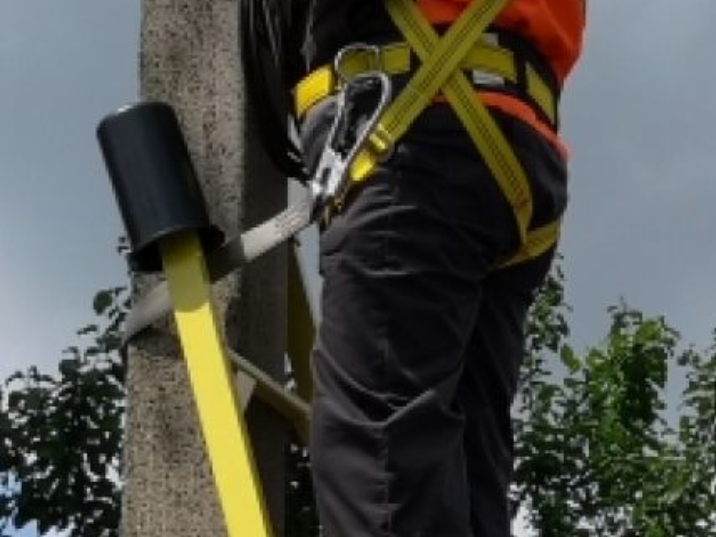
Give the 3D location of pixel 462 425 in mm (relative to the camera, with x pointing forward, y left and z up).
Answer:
(3815, -147, -221)

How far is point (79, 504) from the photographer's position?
14.3 m

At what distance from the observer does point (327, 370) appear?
149 inches

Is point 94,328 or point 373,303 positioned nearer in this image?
point 373,303

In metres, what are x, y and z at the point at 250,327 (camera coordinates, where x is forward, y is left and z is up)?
(4.17, 0.17, -0.09)

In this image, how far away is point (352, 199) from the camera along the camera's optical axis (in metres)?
3.81

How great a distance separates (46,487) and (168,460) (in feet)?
34.1

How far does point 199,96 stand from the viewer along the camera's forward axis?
4.25m

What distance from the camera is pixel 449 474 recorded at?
371 cm

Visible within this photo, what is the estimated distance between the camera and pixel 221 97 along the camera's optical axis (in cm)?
423

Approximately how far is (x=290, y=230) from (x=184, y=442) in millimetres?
367

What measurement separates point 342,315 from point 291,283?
2.04 feet

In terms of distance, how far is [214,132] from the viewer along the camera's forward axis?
421 centimetres

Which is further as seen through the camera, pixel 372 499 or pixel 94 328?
pixel 94 328

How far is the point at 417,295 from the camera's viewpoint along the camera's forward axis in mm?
3763

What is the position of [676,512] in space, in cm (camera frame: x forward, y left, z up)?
(1739, -204, -157)

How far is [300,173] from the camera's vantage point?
4.22 meters

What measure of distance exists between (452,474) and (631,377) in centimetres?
1492

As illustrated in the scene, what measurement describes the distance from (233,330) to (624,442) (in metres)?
14.0

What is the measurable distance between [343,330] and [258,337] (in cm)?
45

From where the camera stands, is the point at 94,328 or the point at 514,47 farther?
the point at 94,328
